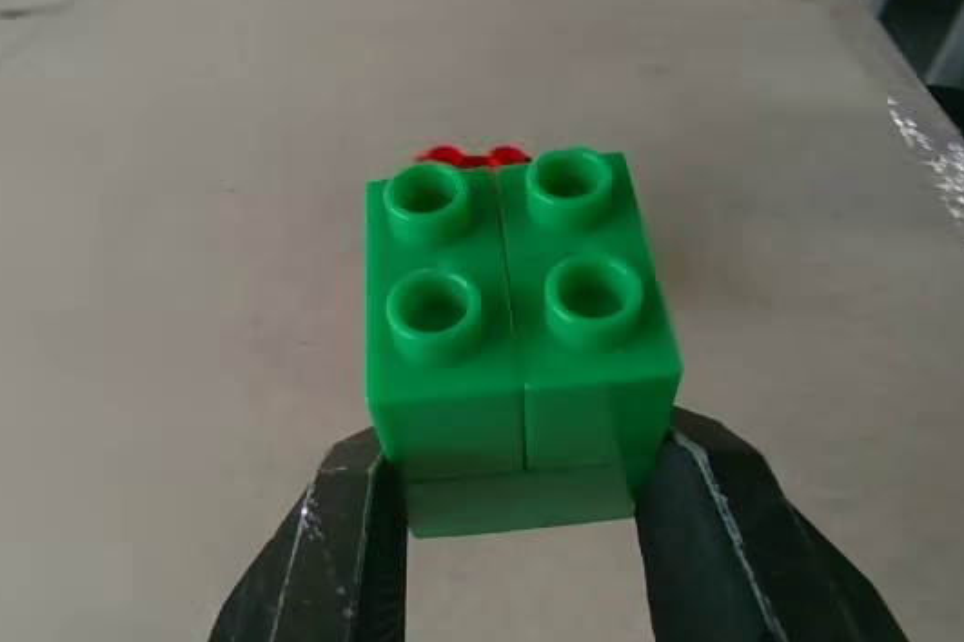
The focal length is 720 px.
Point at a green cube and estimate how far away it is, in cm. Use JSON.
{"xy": [503, 332], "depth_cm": 8.0}
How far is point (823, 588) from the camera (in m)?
0.06
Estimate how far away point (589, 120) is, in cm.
26.4
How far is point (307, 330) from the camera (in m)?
0.19
